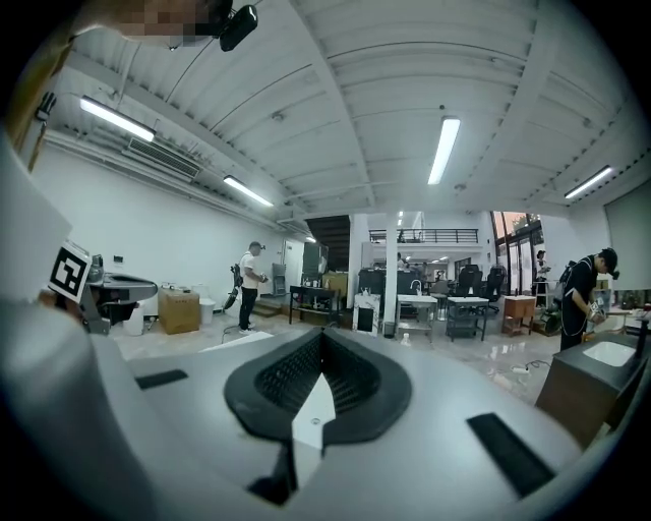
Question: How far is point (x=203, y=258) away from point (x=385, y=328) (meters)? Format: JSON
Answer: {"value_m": 4.03}

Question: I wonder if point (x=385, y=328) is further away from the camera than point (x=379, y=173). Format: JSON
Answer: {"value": true}

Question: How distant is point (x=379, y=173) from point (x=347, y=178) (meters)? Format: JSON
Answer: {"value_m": 0.44}

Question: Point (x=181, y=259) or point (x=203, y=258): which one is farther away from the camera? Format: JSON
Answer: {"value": "point (x=203, y=258)"}

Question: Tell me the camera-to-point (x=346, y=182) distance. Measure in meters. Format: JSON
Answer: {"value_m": 2.07}

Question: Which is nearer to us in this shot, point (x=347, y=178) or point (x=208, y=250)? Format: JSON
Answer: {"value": "point (x=347, y=178)"}

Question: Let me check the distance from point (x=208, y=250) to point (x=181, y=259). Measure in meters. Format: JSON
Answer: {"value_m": 0.63}

